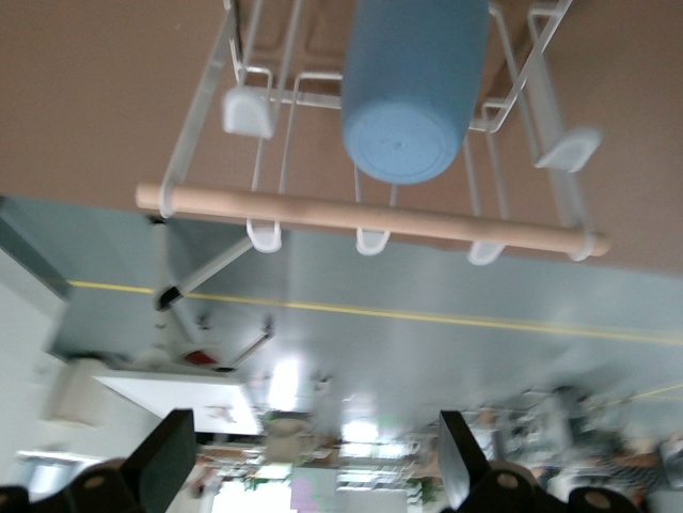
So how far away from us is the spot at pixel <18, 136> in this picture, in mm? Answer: 411 mm
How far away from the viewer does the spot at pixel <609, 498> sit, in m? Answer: 0.093 m
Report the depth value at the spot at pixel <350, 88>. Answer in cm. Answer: 19.2 cm
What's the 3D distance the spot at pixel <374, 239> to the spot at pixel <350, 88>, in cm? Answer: 10.2 cm
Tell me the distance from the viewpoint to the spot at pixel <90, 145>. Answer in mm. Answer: 419 mm
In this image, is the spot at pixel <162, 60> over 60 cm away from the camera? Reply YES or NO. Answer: NO
